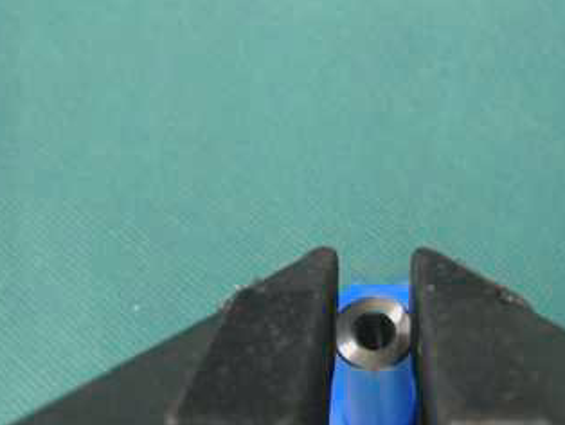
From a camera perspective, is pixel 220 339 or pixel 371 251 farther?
pixel 371 251

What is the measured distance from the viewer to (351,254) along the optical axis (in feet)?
0.845

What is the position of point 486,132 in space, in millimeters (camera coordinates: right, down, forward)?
(48, -19, 271)

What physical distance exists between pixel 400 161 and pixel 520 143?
29mm

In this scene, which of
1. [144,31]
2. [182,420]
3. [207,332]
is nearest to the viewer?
[182,420]

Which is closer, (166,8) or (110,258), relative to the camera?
(110,258)

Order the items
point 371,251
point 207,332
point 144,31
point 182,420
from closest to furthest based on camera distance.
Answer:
1. point 182,420
2. point 207,332
3. point 371,251
4. point 144,31

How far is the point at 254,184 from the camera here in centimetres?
26.8

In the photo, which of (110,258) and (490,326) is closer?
(490,326)

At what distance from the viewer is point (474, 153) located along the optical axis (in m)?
0.269

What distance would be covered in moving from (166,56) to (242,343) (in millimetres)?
182

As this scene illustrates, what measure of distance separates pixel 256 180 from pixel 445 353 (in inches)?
6.08

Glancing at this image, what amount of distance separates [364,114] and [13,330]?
0.306 feet

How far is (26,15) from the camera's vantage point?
0.974ft

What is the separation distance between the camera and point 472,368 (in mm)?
109

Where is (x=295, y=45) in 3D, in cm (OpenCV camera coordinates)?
(0.3, -4.1, 28.8)

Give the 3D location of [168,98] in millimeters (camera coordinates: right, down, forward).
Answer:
(-27, -27, 282)

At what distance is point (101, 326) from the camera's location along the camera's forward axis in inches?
9.94

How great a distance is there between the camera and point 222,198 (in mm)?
267

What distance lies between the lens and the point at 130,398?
0.101 meters

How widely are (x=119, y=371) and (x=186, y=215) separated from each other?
0.158m

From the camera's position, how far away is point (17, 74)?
0.288m

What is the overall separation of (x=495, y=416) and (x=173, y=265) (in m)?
0.166
